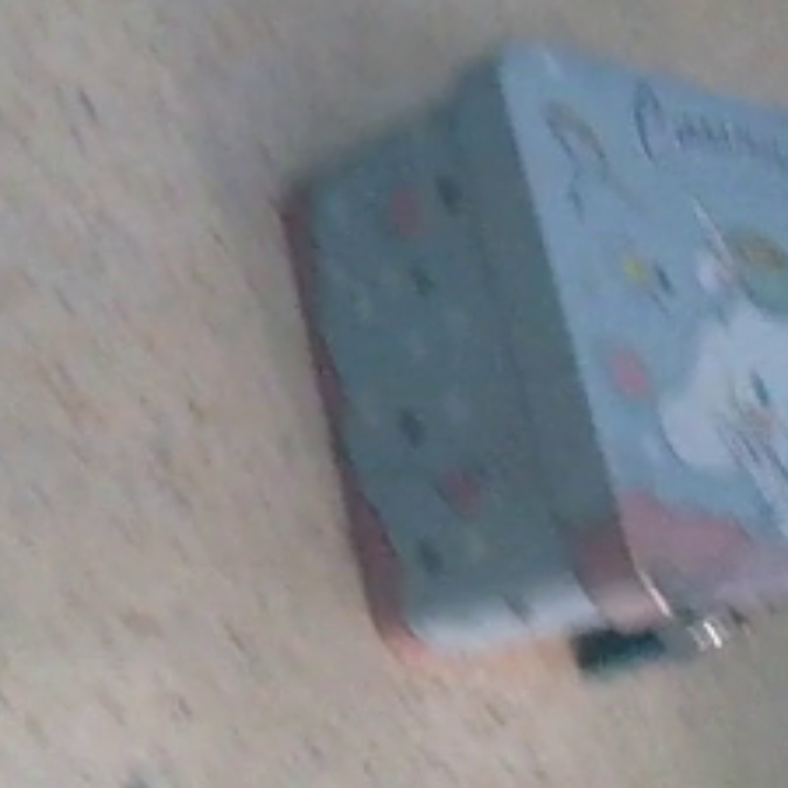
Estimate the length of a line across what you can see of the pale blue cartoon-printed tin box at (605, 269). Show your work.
Real size ≈ 13.0 cm
Opposite edges: (557, 45), (680, 613)
Size in pixels = √((680 − 557)² + (613 − 45)²) = 581 px
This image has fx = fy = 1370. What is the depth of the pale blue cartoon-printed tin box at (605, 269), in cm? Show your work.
Distance from the camera = focal length × real size / size in pixels = 1370 × 13.0 / 581 = 30.7 cm
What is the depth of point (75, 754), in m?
0.26
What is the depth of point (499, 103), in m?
0.29
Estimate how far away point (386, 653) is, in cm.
32.2
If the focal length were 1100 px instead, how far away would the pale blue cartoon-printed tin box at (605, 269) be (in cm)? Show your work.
Distance from the camera = focal length × real size / size in pixels = 1100 × 13.0 / 581 = 24.6 cm
